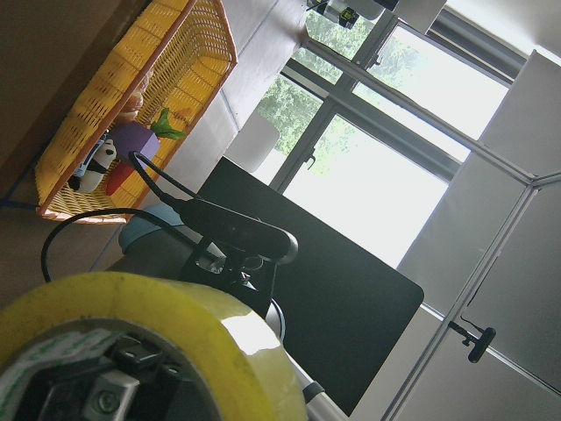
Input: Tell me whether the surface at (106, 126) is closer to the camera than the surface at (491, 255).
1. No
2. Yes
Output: 2. Yes
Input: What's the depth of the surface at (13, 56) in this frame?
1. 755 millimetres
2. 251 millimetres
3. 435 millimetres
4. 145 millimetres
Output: 3. 435 millimetres
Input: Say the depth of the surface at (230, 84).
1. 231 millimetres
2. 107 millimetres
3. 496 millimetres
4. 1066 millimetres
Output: 4. 1066 millimetres
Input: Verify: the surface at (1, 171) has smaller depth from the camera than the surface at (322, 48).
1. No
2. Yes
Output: 2. Yes
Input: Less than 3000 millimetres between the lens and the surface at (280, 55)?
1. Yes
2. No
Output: 1. Yes
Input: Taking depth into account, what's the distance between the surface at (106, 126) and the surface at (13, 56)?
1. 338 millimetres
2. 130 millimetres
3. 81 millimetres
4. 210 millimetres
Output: 2. 130 millimetres
